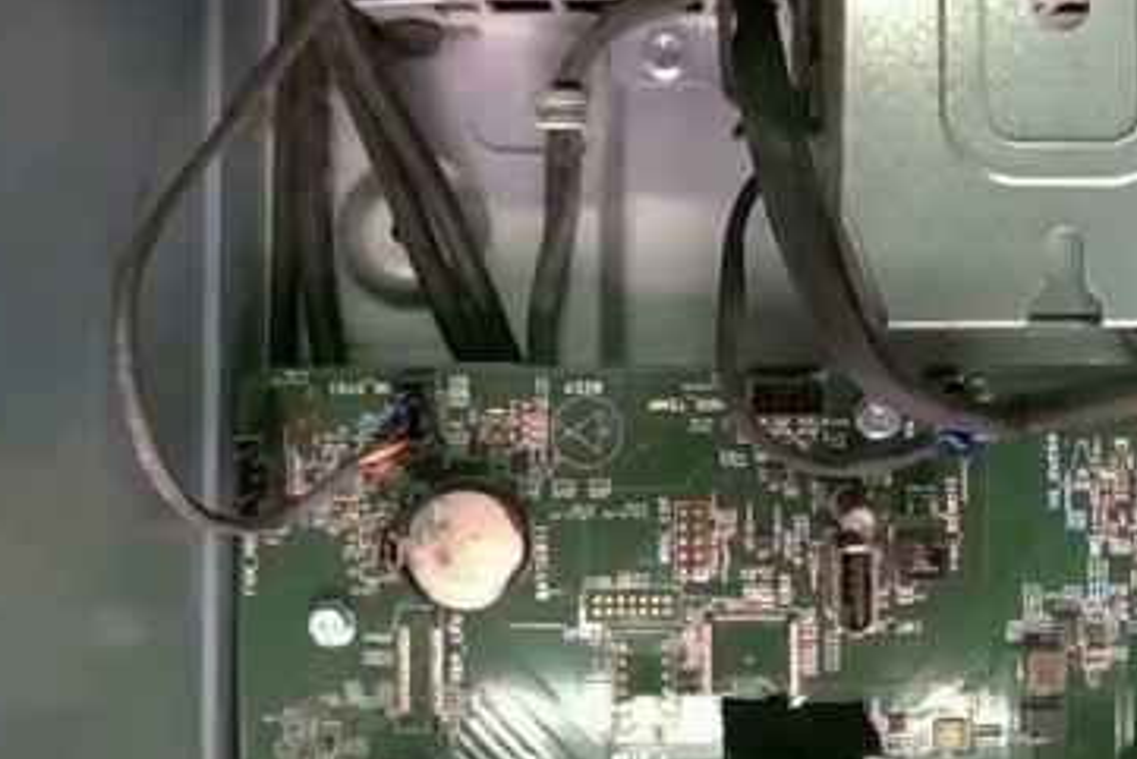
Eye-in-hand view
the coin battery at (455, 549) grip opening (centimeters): 2
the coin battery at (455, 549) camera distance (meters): 0.21
